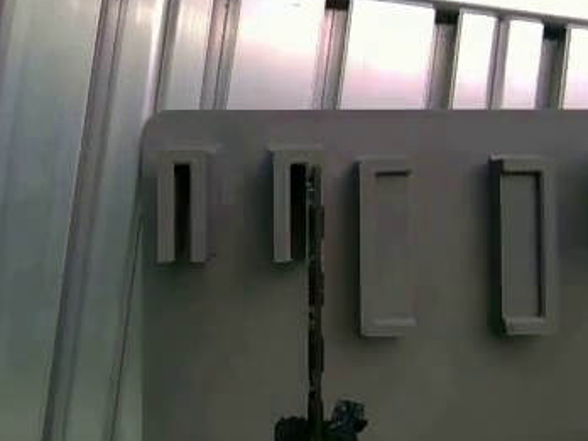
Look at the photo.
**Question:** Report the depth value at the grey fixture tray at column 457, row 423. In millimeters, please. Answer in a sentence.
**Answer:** The camera is separated from the grey fixture tray at column 457, row 423 by 237 mm.

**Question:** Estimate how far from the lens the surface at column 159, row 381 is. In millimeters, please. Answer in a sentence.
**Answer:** The scene depth at the surface at column 159, row 381 is 231 mm.

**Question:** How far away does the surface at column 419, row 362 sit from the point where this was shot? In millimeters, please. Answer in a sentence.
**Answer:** From the lens, the surface at column 419, row 362 is about 235 mm away.

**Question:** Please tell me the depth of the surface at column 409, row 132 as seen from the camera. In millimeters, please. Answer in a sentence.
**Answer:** From the lens, the surface at column 409, row 132 is about 229 mm away.

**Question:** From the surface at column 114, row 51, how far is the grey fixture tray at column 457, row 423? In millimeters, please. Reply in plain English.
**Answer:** Straight-line distance, the surface at column 114, row 51 to the grey fixture tray at column 457, row 423: 174 mm.

